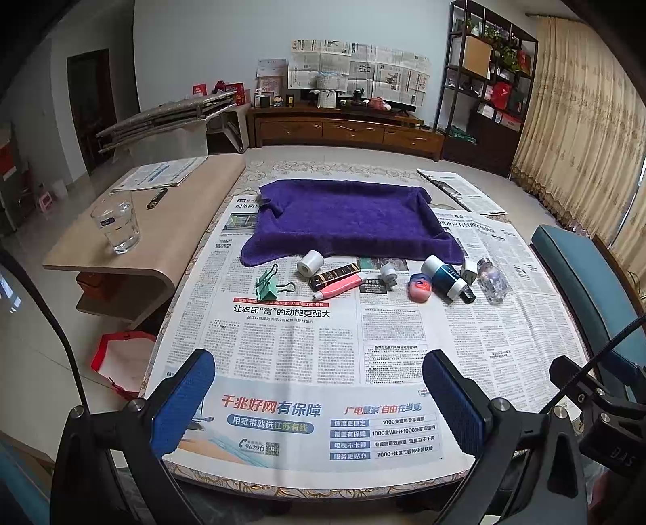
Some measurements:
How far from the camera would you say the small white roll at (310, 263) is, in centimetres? Estimated at 36.2 centimetres.
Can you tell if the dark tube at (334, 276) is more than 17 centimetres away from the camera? Yes
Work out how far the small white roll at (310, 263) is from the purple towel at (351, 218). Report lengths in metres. Somewhere around 0.173 metres.
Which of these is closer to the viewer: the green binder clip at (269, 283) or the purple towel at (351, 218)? The green binder clip, I think.
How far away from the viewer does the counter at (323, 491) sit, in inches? The camera is 7.2 inches from the counter at (323, 491).
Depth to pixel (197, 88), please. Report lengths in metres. Its depth is about 1.715 metres.
